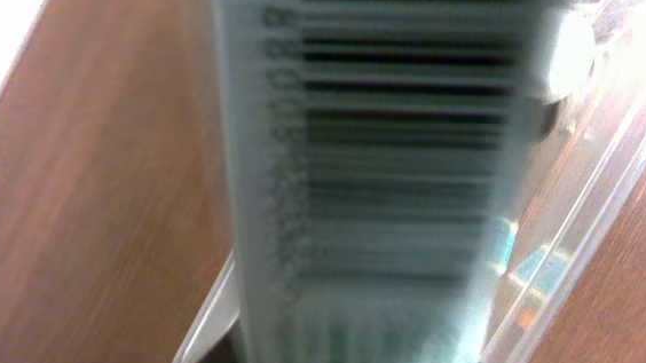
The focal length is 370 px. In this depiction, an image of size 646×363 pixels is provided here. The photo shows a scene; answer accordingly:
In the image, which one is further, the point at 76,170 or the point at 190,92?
the point at 76,170

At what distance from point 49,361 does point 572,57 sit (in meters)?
0.486

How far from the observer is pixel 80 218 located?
0.349m

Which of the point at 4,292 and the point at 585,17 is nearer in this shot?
the point at 585,17

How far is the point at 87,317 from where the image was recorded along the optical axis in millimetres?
333

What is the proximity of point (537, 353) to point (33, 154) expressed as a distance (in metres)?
0.466

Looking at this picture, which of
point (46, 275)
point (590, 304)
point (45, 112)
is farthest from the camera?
point (45, 112)

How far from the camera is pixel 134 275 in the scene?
12.73 inches

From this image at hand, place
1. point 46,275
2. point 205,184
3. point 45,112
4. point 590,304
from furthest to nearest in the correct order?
1. point 45,112
2. point 46,275
3. point 205,184
4. point 590,304

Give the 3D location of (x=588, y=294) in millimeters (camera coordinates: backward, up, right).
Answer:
(-222, -71, 166)

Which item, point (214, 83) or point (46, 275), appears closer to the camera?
point (214, 83)

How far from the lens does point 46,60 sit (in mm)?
386

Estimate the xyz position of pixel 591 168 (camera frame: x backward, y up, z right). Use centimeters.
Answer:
(-23.0, 0.8, 17.3)

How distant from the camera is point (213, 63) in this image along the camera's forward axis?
326 millimetres

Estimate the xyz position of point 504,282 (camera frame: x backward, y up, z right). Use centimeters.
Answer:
(-23.8, -6.6, 12.0)

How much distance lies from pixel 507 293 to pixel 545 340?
3.5 centimetres

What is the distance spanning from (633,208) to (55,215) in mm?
466

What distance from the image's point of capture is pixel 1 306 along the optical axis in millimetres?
363

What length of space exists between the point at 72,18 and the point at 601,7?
0.463m

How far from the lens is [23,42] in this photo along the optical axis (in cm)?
40.0

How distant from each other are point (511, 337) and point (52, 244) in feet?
1.298

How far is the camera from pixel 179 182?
0.322 m

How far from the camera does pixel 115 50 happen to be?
36.2 cm
